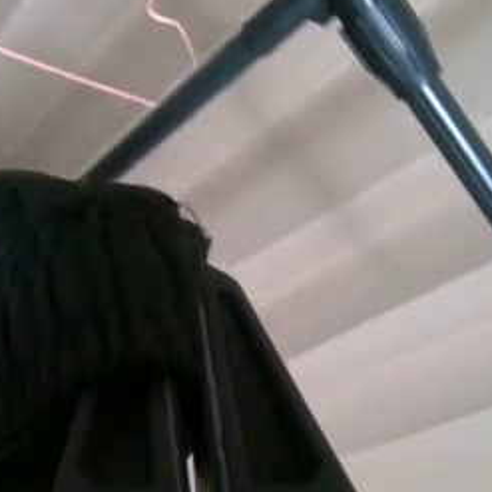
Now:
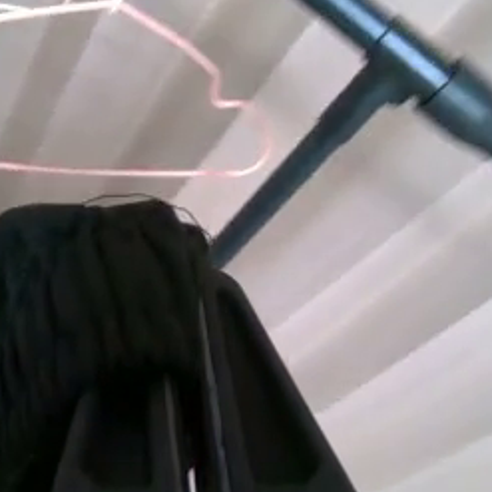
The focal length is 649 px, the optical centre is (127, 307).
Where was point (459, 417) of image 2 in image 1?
[335, 425]
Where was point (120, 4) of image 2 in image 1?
out of view
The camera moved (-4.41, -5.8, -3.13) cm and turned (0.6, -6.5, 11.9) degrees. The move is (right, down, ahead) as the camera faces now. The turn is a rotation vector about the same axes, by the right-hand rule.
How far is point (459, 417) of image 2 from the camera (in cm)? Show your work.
Same point in image 1: (335, 425)
Lens distortion: small
With the camera's turn undone = (335, 425) rotated by (-0.6, 6.5, -11.9) degrees = (442, 382)
Parallax in y = 382 − 417 = -35 px
Pixels from centre = 382 − 307 = 75 px
Depth = (focal length × move down − pixels from centre × move ahead) ÷ parallax = (649 × (-5.8) − 75 × (-3.13)) ÷ (-35) = (-3764.2 − (-234.75)) ÷ (-35) = -3529.45 ÷ (-35) = 100.8 cm
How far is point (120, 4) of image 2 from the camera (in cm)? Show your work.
Same point in image 1: out of view, so can't triangulate
Estimated depth ≈ 77.1 cm
